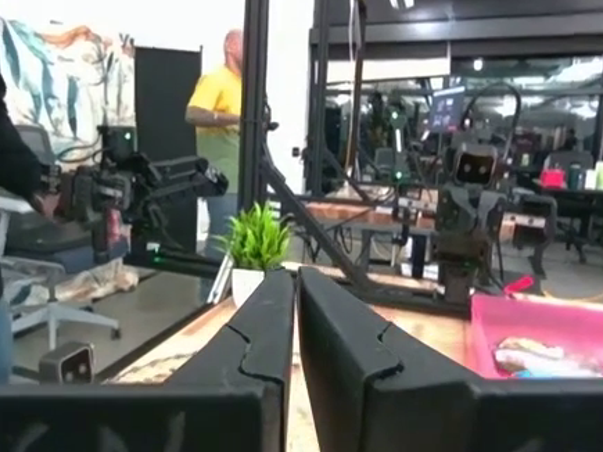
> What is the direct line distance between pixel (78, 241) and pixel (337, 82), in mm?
2670 millimetres.
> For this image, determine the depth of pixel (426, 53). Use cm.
493.6 centimetres.
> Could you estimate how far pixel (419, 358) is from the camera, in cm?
6.6 centimetres.
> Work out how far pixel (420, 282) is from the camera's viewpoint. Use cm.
88.9 centimetres.
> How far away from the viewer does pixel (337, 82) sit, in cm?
390.4 centimetres.
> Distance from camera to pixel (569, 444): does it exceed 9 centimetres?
No.
